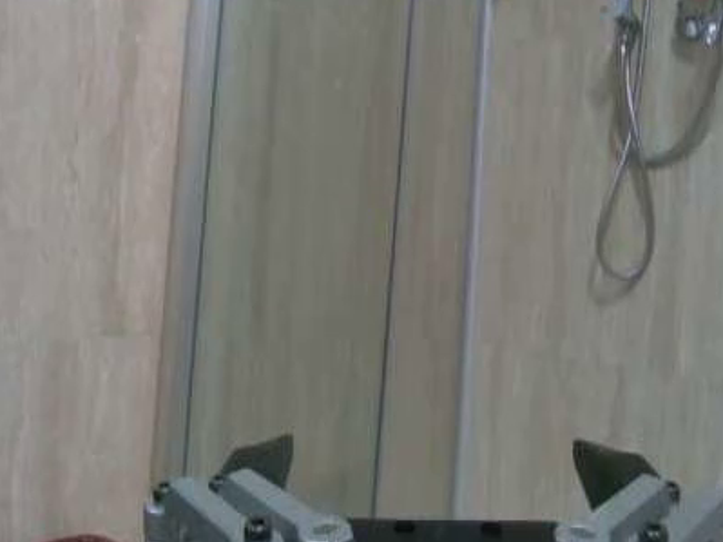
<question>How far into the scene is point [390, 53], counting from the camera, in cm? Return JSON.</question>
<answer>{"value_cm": 67.5}</answer>
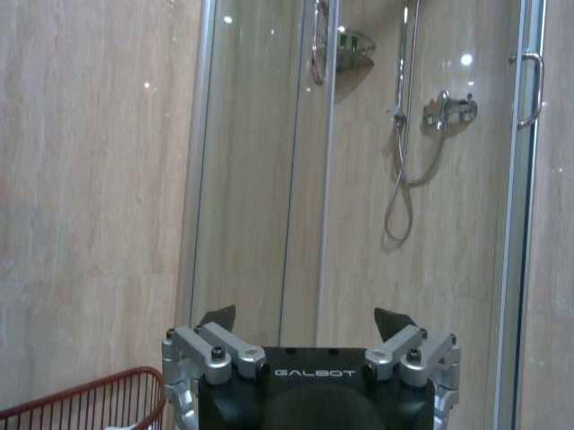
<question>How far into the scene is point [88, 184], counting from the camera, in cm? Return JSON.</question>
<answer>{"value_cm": 69.2}</answer>
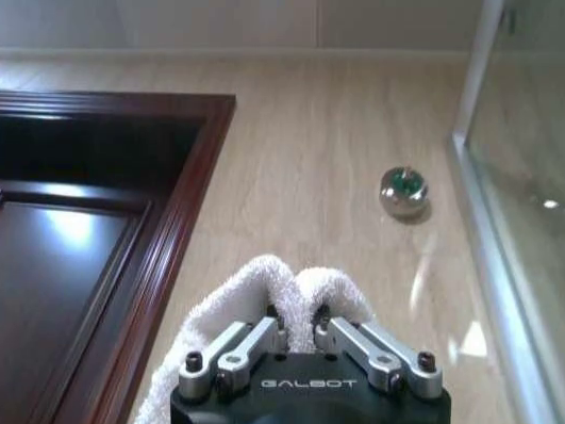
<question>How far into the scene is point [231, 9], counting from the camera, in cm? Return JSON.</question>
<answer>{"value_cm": 101.6}</answer>
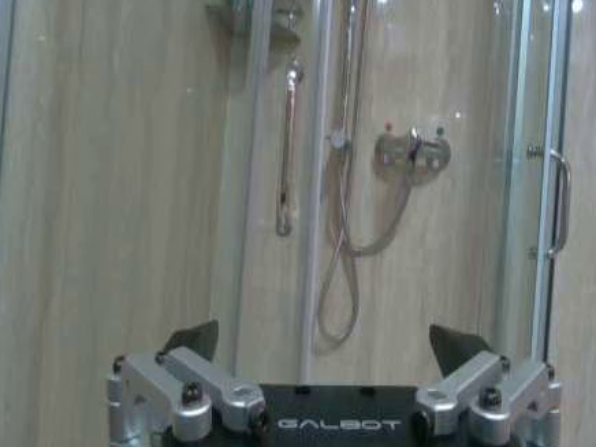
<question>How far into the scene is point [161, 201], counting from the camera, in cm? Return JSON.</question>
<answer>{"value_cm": 104.0}</answer>
